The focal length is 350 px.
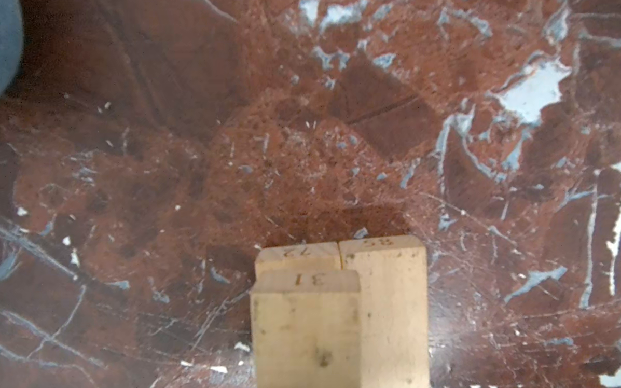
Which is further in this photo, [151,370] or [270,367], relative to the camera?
[151,370]

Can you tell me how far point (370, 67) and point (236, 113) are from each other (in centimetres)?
4.2

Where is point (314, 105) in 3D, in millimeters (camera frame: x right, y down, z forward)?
(1, -25, 108)

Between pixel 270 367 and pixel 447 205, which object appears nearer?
pixel 270 367

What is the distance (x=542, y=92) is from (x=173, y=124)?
4.45 inches

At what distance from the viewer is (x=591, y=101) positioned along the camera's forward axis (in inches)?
4.21

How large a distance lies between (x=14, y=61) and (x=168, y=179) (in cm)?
4.6

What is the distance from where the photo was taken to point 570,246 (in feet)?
0.368

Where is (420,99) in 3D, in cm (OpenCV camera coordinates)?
(3.4, -2.7, 10.8)

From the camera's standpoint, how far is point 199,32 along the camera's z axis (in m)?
0.106

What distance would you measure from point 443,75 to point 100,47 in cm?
10.2

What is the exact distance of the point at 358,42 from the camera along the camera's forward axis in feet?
0.348

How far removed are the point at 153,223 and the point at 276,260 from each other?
1.69 inches

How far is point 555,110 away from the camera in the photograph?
10.7cm

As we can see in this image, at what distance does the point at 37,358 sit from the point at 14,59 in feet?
0.295

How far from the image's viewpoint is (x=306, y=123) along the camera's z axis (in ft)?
0.358

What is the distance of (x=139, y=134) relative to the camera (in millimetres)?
110

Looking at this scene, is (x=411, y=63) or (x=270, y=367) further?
(x=411, y=63)

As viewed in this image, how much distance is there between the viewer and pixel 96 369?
120 millimetres

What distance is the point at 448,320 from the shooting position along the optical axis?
11.6cm

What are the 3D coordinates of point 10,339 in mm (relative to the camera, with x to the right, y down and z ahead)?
(-102, 46, 119)
